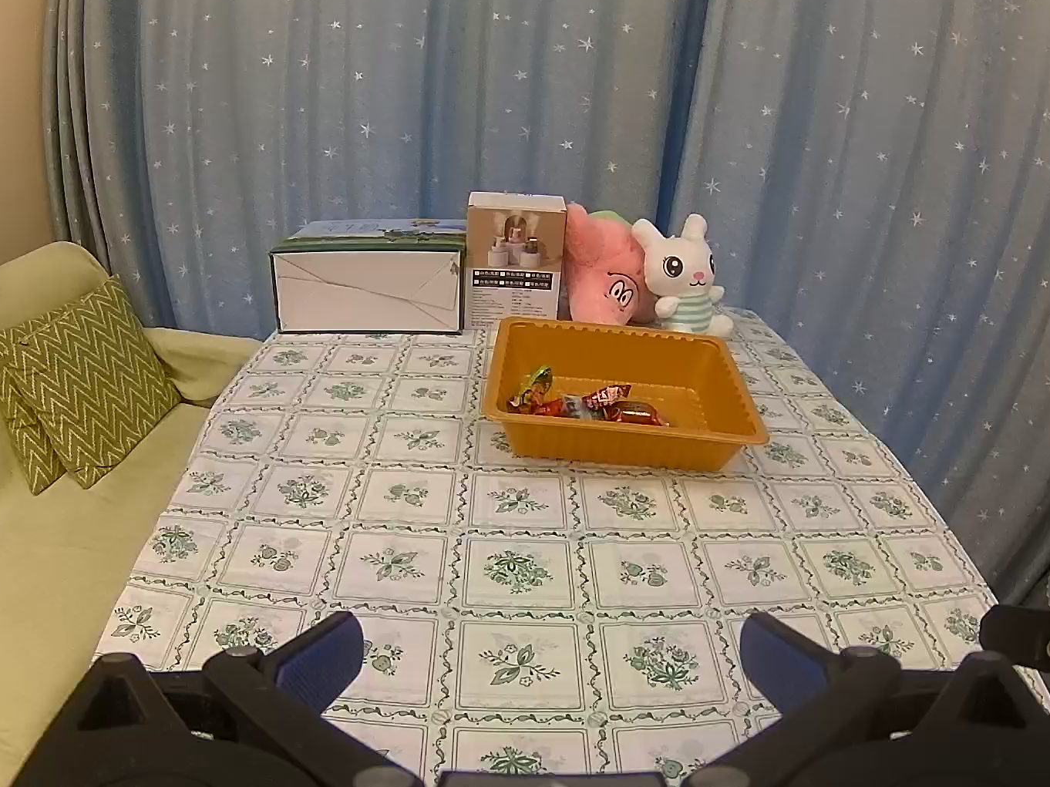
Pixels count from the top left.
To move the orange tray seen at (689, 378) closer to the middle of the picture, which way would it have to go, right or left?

Left.

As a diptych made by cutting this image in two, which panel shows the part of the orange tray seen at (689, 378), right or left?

Right.

